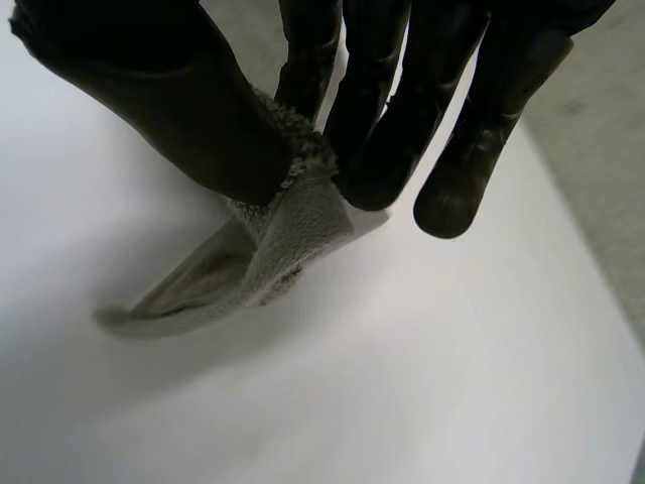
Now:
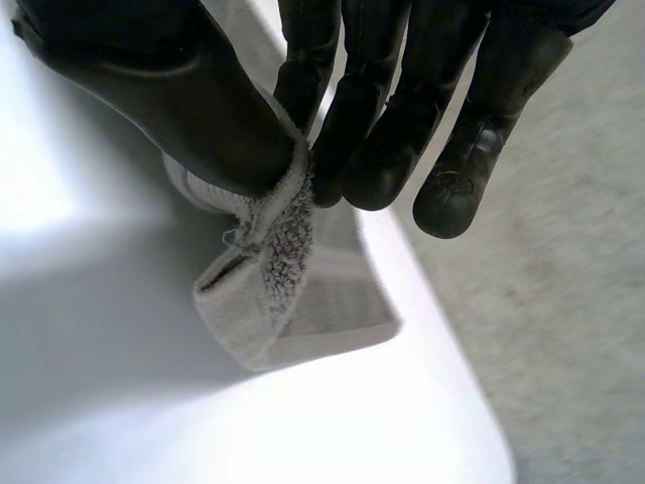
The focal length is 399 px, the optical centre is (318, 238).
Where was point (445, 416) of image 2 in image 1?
[578, 317]
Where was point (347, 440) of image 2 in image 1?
[484, 296]
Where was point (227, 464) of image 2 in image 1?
[399, 277]
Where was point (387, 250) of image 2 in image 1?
[525, 171]
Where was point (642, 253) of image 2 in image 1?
out of view
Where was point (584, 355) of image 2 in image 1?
out of view
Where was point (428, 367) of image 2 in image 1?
[563, 274]
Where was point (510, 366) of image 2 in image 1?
out of view
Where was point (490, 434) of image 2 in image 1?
[630, 351]
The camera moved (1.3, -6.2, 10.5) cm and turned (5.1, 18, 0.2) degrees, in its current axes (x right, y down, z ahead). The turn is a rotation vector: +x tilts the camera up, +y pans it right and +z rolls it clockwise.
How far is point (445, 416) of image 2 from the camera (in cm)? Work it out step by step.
Same point in image 1: (578, 317)
Lens distortion: small
Without the rotation = (578, 317) rotated by (-5.1, -18, -0.2) degrees = (429, 341)
Shift in y = 341 - 416 = -75 px
Pixels from centre = 341 - 238 = 103 px
Depth = (focal length · move down - pixels from centre · move ahead) / shift = (399 · (-6.2) - 103 · 10.5) / (-75) = (-2473.8 - 1081.5) / (-75) = -3555.3 / (-75) = 47.4 cm
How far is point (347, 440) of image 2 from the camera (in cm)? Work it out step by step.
Same point in image 1: (484, 296)
Lens distortion: small
Without the rotation = (484, 296) rotated by (-5.1, -18, -0.2) degrees = (352, 327)
Shift in y = 327 - 440 = -113 px
Pixels from centre = 327 - 238 = 89 px
Depth = (focal length · move down - pixels from centre · move ahead) / shift = (399 · (-6.2) - 89 · 10.5) / (-113) = (-2473.8 - 934.5) / (-113) = -3408.3 / (-113) = 30.2 cm
